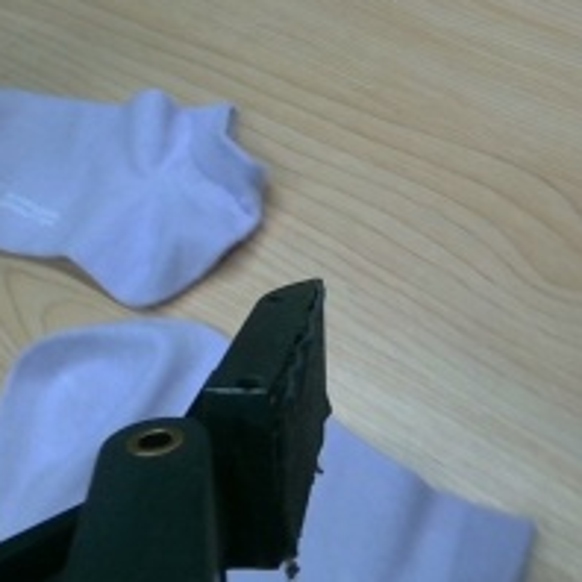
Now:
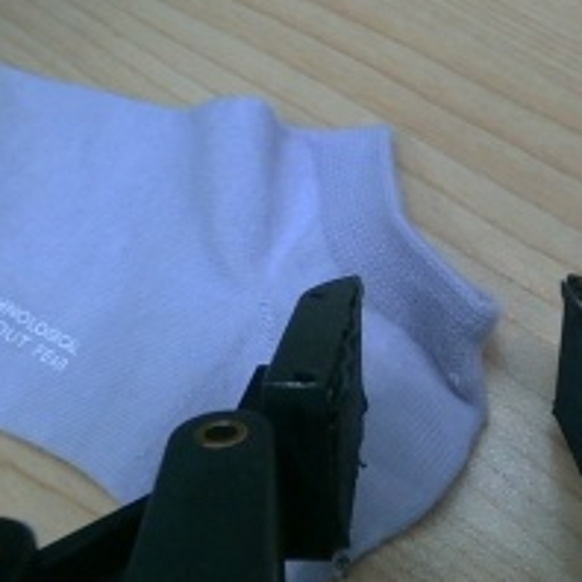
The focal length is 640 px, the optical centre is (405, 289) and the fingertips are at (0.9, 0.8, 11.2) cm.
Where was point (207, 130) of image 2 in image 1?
[132, 111]
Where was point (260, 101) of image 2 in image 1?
[160, 92]
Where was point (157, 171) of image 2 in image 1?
[108, 135]
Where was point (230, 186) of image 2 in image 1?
[142, 133]
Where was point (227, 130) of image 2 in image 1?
[141, 108]
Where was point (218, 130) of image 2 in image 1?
[137, 109]
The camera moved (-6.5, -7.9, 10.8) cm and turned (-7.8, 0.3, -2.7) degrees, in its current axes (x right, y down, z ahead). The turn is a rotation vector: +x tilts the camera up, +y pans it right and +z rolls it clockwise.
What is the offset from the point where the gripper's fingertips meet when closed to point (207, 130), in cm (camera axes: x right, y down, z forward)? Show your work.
Match in image 1: (132, 111)
Lens distortion: small
Without the rotation = (132, 111) rotated by (7.8, -0.3, 2.7) degrees = (125, -1)
Parallax in y = -1 - 130 = -131 px
Pixels from centre = -1 - 289 = -290 px
Depth = (focal length × move down - pixels from centre × move ahead) / parallax = (640 × (-7.9) - (-290) × 10.8) / (-131) = (-5056 - (-3132)) / (-131) = -1924 / (-131) = 14.7 cm
Right of the camera = (x - centre x) × depth / focal length = (207 - 405) × 14.7 / 640 = -4.5 cm
Down from the camera = (y - centre y) × depth / focal length = (130 - 289) × 14.7 / 640 = -3.7 cm
From the fingertips = (right, down, depth) - fingertips = (-4.5, -3.7, 14.7) - (0.9, 0.8, 11.2) = (-5.4, -4.5, 3.5) cm
Between the fingers? no
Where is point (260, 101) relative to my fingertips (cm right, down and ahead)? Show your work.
Match in image 1: (160, 92)
Lens distortion: small
Without the rotation = (160, 92) rotated by (7.8, -0.3, 2.7) degrees = (155, -21)
Parallax in y = -21 - 101 = -122 px
Pixels from centre = -21 - 289 = -310 px
Depth = (focal length × move down - pixels from centre × move ahead) / parallax = (640 × (-7.9) - (-310) × 10.8) / (-122) = (-5056 - (-3348)) / (-122) = -1708 / (-122) = 14.0 cm
Right of the camera = (x - centre x) × depth / focal length = (260 - 405) × 14.0 / 640 = -3.2 cm
Down from the camera = (y - centre y) × depth / focal length = (101 - 289) × 14.0 / 640 = -4.1 cm
From the fingertips = (right, down, depth) - fingertips = (-3.2, -4.1, 14.0) - (0.9, 0.8, 11.2) = (-4.1, -4.9, 2.8) cm
Between the fingers? no
